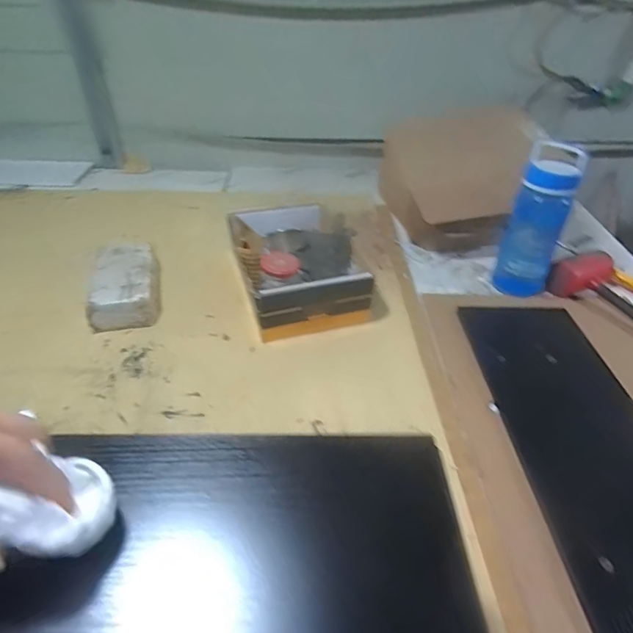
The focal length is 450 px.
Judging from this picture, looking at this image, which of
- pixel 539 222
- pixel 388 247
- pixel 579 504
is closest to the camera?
pixel 579 504

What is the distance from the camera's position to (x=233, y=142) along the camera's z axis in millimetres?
1437

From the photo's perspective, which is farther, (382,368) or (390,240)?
(390,240)

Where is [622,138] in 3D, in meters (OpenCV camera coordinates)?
(0.924, -0.538, 1.373)

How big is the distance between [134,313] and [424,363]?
50.7cm

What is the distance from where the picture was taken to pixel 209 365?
0.756 meters

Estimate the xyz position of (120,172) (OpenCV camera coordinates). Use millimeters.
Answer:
(-618, -451, 1429)

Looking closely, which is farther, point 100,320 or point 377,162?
point 377,162

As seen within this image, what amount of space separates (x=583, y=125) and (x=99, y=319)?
1443 mm

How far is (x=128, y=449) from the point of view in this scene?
34.3 centimetres

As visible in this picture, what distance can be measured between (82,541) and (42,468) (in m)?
0.049

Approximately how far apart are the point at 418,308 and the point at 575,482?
1.267 ft

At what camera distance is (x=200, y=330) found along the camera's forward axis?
817 millimetres

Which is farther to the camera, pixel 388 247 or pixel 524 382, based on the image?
pixel 388 247

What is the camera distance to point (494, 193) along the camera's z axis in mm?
1123

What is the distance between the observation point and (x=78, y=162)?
1438mm

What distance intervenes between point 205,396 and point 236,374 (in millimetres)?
64

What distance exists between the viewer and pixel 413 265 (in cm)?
102.9

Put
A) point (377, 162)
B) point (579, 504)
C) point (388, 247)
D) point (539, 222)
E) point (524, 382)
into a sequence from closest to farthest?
point (579, 504), point (524, 382), point (539, 222), point (388, 247), point (377, 162)

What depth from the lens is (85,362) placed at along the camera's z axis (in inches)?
30.04

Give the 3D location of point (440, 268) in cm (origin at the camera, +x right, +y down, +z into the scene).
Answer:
(28.0, -10.9, 102.8)

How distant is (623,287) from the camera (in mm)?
989

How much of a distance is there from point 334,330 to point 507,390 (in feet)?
0.985
